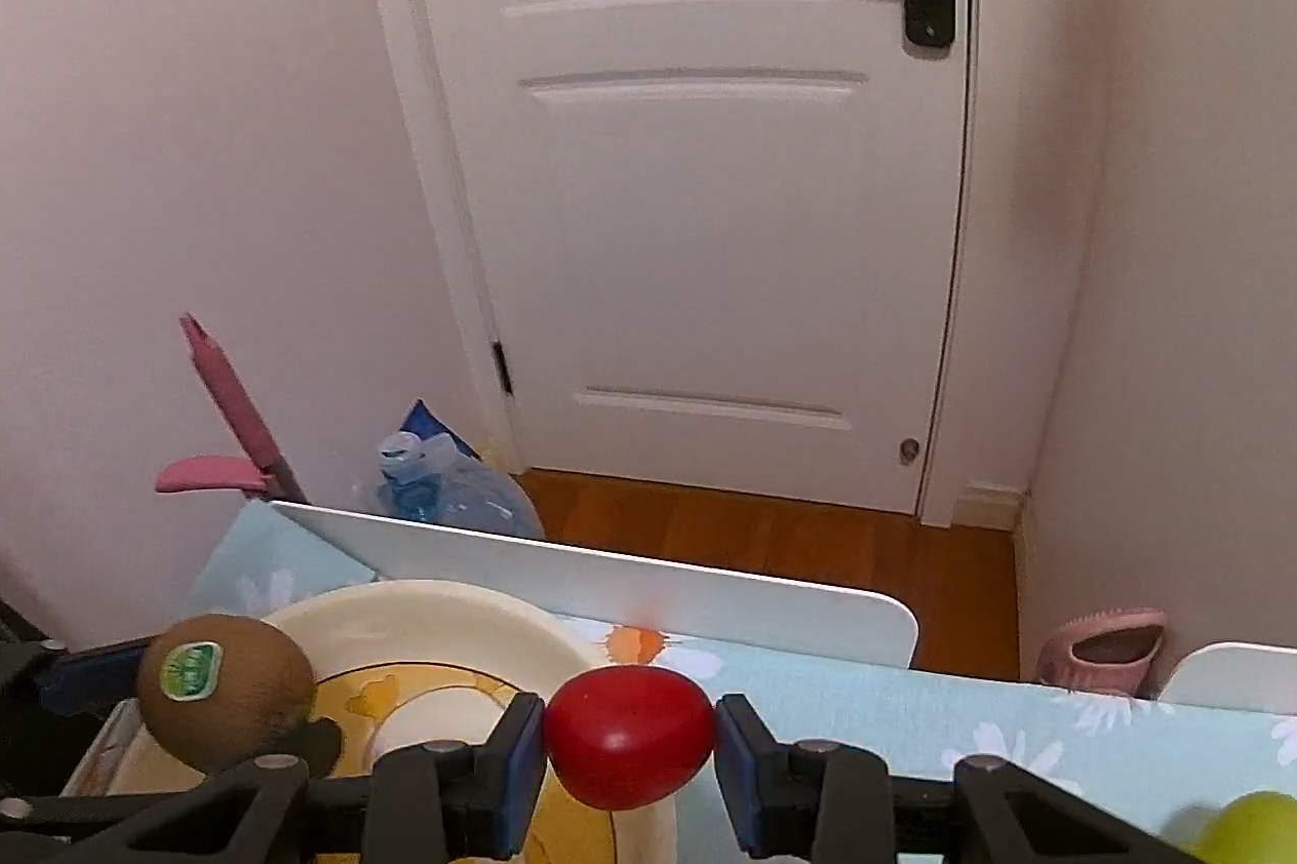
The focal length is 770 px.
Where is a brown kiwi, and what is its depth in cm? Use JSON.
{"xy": [223, 684], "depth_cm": 18.3}
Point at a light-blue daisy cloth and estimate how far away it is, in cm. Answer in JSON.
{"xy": [1157, 768], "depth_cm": 21.4}
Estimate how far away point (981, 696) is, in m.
0.25
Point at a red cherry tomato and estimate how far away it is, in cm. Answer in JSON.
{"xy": [633, 731], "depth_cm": 12.5}
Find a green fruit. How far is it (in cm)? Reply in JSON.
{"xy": [1237, 841], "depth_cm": 15.4}
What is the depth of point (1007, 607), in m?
1.17
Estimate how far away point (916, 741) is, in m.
0.24
